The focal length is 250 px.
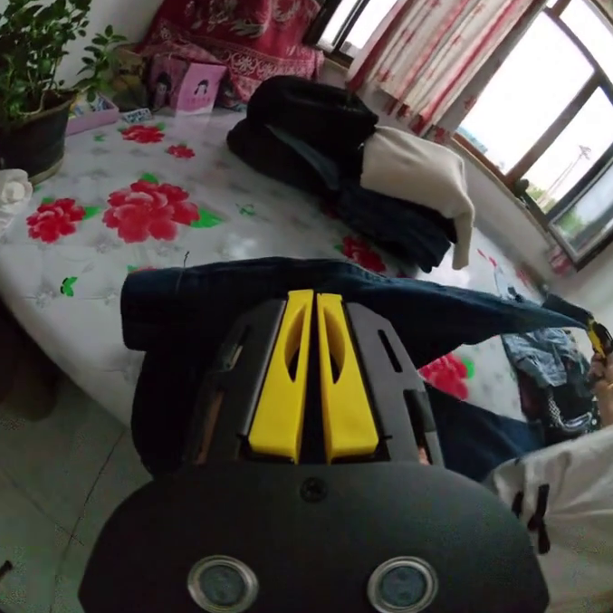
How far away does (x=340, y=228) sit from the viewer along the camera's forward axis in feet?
2.345

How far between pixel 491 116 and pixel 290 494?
2.576m

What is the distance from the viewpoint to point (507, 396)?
0.647 m

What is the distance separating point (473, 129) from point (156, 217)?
7.750 ft

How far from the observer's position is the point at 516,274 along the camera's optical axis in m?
1.577

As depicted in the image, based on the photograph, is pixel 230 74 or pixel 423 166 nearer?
pixel 423 166

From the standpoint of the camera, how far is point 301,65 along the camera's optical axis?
1104 mm

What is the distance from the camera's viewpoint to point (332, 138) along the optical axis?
0.600 m

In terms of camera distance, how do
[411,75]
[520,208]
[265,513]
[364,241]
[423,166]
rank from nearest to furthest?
[265,513] → [423,166] → [364,241] → [411,75] → [520,208]

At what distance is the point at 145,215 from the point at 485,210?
2299 millimetres

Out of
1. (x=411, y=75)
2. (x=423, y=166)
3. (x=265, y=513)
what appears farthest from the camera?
(x=411, y=75)

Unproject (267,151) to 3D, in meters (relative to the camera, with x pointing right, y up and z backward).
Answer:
(-0.120, 0.452, -0.661)

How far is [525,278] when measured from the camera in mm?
1714

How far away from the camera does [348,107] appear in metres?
0.559

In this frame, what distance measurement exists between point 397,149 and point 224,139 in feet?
1.895

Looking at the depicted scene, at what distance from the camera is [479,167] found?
58.52 inches

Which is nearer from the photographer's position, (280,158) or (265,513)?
(265,513)

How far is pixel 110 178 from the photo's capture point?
0.447 meters

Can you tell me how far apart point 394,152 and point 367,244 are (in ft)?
0.904

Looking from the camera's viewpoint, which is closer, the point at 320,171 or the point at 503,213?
the point at 320,171

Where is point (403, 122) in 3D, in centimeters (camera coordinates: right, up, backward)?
(68.0, 130.9, -144.3)

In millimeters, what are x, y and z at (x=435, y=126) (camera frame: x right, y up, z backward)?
(931, 1305, -1412)

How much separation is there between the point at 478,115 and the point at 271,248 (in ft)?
7.287
